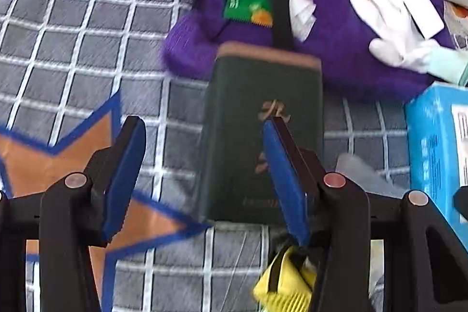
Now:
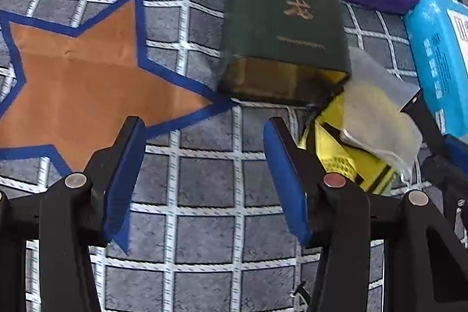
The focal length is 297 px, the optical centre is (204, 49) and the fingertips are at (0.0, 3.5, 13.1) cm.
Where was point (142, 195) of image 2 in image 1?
[121, 301]
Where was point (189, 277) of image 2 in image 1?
out of view
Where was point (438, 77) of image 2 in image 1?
[429, 181]
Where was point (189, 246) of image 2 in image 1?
out of view
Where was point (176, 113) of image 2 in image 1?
[151, 234]
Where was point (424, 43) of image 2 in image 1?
[422, 142]
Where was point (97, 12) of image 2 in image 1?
[74, 127]
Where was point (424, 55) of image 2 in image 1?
[420, 153]
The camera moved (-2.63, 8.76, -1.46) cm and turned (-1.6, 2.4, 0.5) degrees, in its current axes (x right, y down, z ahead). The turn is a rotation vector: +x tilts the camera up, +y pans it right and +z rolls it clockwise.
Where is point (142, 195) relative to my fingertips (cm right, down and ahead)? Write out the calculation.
Match in image 1: (121, 301)
Lens distortion: too large to triangulate
Depth ≈ 16.6 cm
Right of the camera ≈ -3.9 cm
Down from the camera ≈ 9.2 cm
From the fingertips = (right, down, depth) - fingertips = (-3.9, 9.2, 16.6) - (0.0, 3.5, 13.1) = (-3.9, 5.7, 3.5) cm
Is that point where the fingertips would close? no
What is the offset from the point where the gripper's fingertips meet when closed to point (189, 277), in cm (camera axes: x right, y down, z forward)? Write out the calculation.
Match in image 1: out of view, so can't triangulate
Depth ≈ 14.4 cm
Right of the camera ≈ -0.9 cm
Down from the camera ≈ 14.2 cm
From the fingertips = (right, down, depth) - fingertips = (-0.9, 14.2, 14.4) - (0.0, 3.5, 13.1) = (-0.9, 10.7, 1.3) cm
Is that point where the fingertips would close? no
